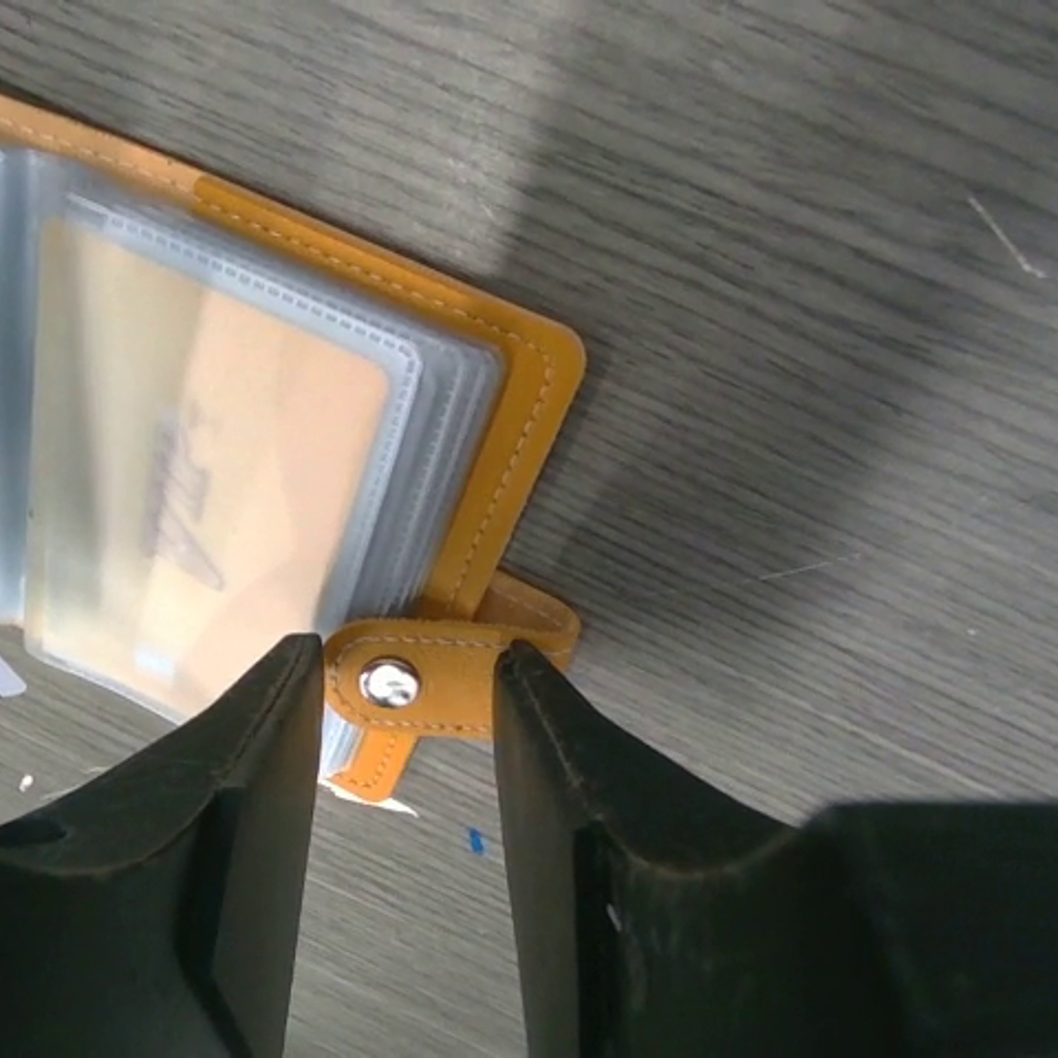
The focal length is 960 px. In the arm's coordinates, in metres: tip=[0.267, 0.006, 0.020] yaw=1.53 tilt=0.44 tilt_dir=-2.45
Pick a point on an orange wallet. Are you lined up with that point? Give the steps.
Orange wallet: pixel (415, 660)
Going straight down, the gripper lands at: (401, 656)
Gap right in the picture ~ 0.003 m
Gap up in the picture ~ 0.001 m
Picture right, in the arm's axes = (cos(yaw), sin(yaw)) = (cos(1.53), sin(1.53)) = (0.041, 0.999)
Picture up, in the arm's axes = (-sin(yaw), cos(yaw)) = (-0.999, 0.041)
Move = gap right * picture right + gap up * picture up = 0.003 * (0.041, 0.999) + 0.001 * (-0.999, 0.041) = (-0.001, 0.003) m
New position = tip + move = (0.267, 0.006) + (-0.001, 0.003) = (0.266, 0.009) m
Distance to move = sqrt((-0.001)**2 + 0.003**2) = 0.003 m
Lined up (within 0.02 m)? 0.003 < 0.02, so yes
